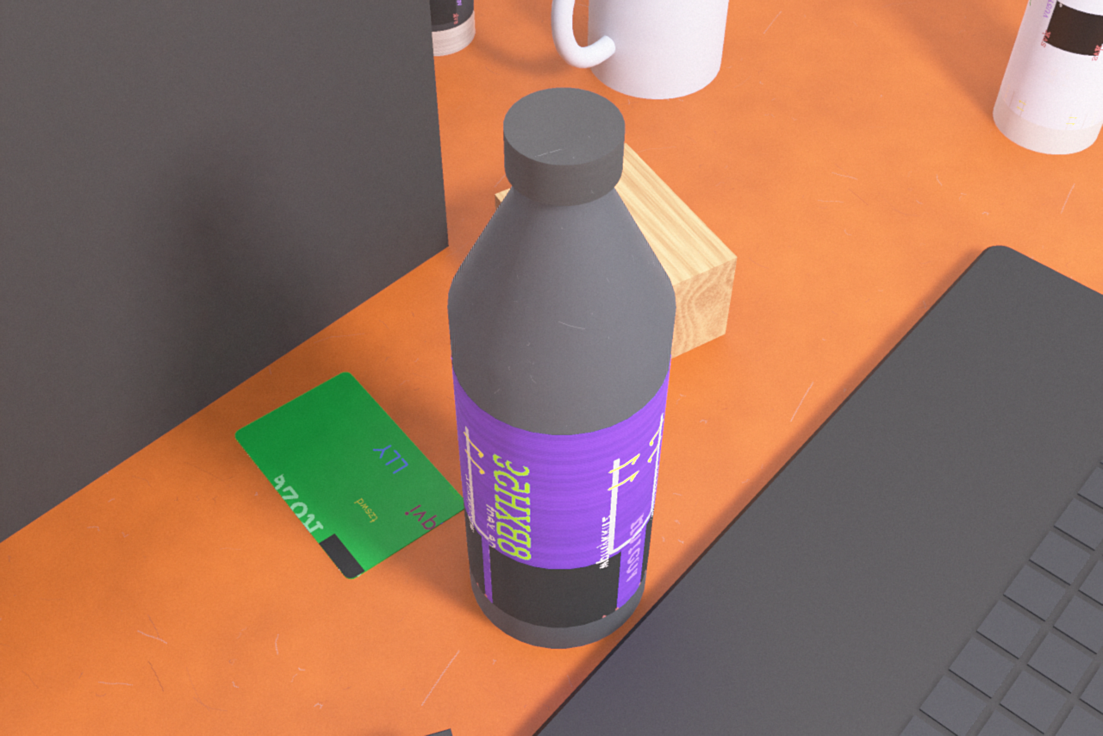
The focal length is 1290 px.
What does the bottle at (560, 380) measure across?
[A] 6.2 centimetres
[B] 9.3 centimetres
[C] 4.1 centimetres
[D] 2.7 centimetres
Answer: A
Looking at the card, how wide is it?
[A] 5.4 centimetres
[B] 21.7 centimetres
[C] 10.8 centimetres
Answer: A
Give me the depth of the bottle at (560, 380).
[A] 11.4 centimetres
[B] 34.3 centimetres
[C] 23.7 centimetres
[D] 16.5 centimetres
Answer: B
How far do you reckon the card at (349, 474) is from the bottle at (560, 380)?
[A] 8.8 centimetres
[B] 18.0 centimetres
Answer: B
